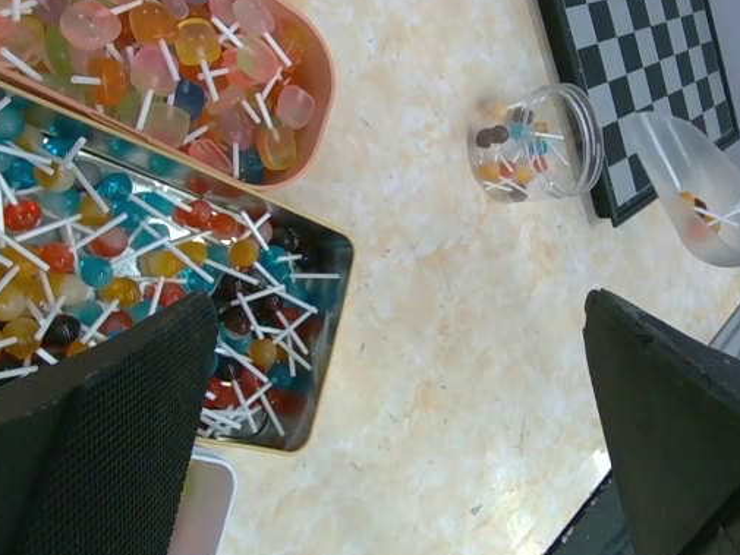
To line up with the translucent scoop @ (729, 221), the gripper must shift right.
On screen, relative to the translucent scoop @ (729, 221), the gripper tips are lower.
